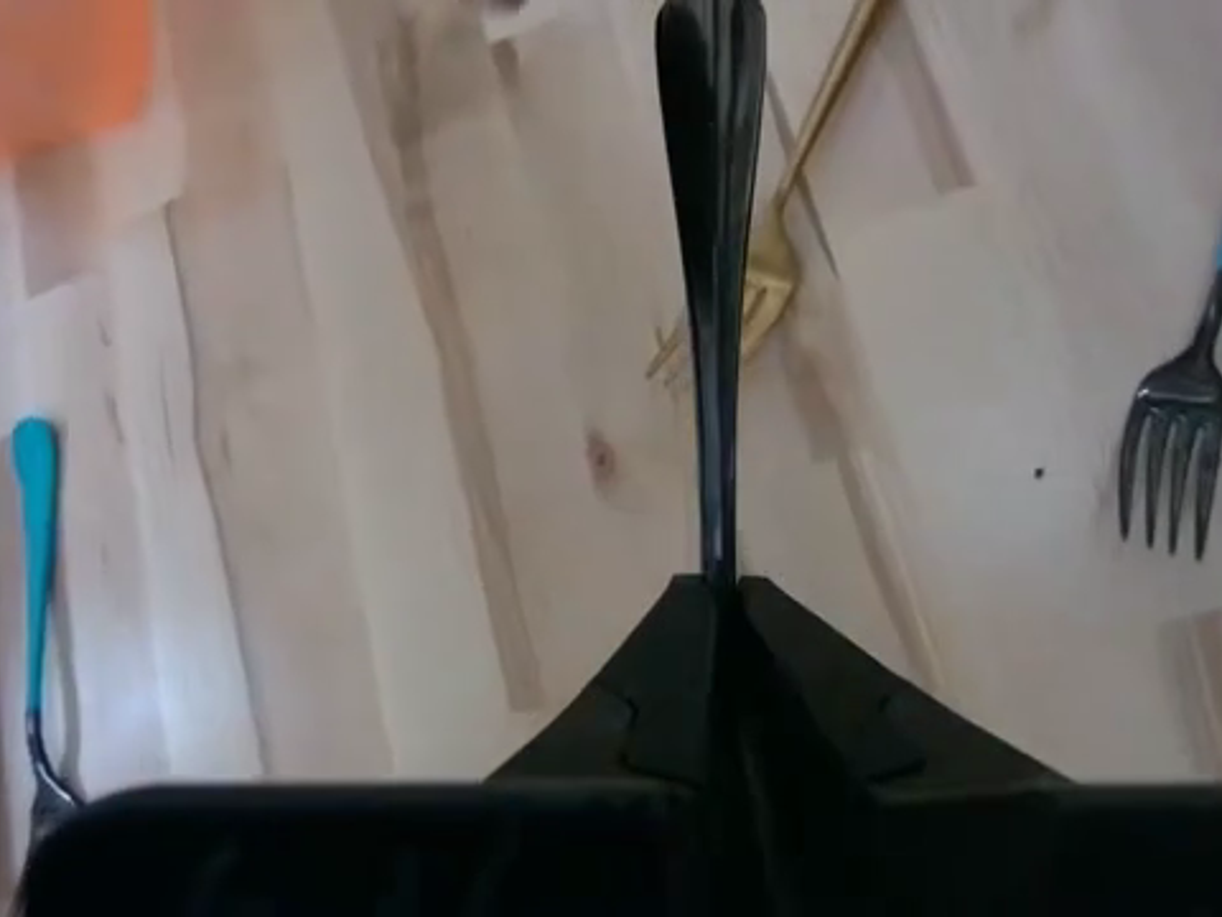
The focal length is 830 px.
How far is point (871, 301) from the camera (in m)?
0.24
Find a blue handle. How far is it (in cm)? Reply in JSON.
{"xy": [34, 434], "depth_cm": 31.8}
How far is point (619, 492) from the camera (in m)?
0.25
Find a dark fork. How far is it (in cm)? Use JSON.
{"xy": [1177, 424], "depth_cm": 20.9}
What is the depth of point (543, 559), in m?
0.25
